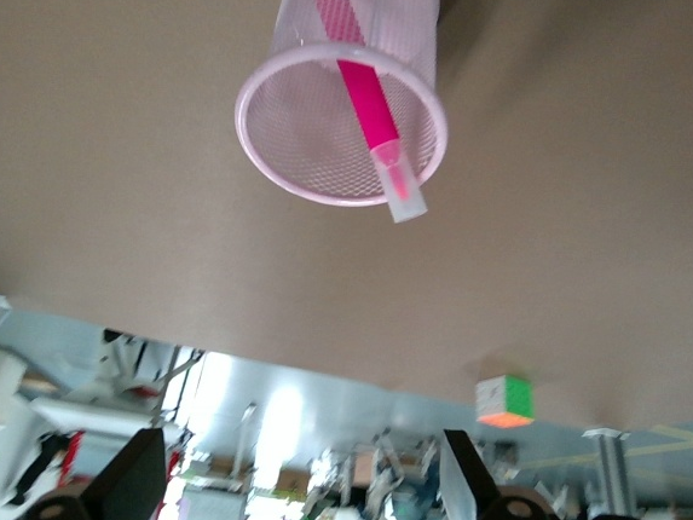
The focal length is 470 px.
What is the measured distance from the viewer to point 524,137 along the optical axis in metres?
0.306

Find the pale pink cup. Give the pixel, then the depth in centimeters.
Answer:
[331, 113], 24.6 centimeters

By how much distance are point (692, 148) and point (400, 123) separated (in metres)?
0.204

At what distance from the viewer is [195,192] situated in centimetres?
39.4

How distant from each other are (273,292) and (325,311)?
7.3 centimetres

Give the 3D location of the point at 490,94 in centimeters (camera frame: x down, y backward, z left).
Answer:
(-9.8, -27.9, -8.5)

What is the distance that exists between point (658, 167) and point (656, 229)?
77 mm

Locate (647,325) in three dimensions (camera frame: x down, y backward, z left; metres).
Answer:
(0.073, -0.523, -0.333)

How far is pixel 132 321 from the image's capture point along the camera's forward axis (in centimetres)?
68.5

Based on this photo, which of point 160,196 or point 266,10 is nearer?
point 266,10

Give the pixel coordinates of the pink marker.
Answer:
(368, 102)

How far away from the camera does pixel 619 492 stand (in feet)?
2.910

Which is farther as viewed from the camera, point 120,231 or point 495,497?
point 120,231

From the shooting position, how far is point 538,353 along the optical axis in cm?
62.6

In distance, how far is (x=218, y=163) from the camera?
0.358 m

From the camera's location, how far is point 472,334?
59.3cm

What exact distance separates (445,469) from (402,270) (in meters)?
0.335

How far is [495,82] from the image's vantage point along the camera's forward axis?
27.2 centimetres
